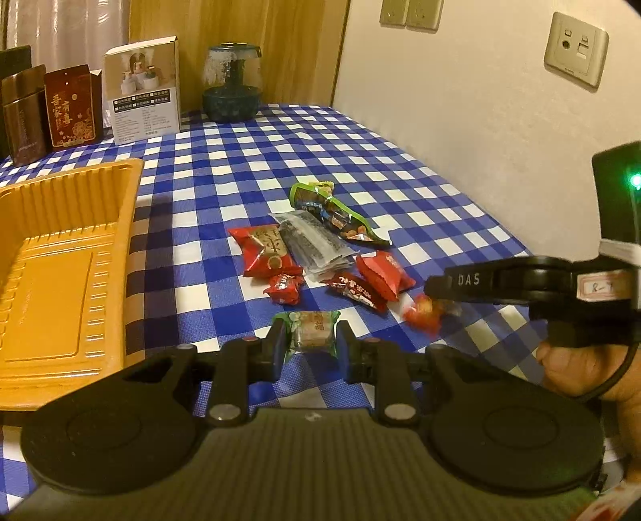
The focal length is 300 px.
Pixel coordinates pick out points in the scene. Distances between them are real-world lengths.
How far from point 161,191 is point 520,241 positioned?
496mm

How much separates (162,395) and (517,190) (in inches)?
17.74

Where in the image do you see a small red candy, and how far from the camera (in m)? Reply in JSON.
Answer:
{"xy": [284, 286], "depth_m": 0.223}

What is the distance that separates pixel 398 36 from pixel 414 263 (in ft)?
1.576

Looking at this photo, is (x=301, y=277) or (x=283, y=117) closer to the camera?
(x=301, y=277)

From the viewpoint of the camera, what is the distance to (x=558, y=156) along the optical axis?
27.1 cm

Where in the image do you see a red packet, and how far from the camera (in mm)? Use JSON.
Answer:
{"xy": [264, 250], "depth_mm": 240}

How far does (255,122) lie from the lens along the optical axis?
569 millimetres

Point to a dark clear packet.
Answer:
(313, 240)

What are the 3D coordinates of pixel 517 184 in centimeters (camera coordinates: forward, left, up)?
(34.2, -29.1, 9.7)

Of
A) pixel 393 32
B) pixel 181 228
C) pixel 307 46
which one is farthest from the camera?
pixel 307 46

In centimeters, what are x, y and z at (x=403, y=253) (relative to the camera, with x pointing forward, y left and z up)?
(30.2, -9.5, 0.0)

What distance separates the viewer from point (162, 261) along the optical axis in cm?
25.1

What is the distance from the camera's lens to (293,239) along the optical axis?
0.887 ft

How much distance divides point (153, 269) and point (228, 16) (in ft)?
1.906

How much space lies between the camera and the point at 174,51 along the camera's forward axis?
0.388 m

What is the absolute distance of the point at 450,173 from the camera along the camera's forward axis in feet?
1.494

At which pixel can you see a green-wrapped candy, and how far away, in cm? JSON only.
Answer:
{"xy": [314, 330], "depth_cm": 13.9}

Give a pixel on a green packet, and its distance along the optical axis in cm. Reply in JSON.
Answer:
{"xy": [333, 212], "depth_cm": 29.8}

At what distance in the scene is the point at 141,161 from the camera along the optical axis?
27.5 centimetres

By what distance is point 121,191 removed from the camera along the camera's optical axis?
276mm

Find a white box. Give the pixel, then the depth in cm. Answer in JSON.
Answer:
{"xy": [144, 90], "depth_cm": 41.1}

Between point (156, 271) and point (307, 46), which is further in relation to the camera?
point (307, 46)
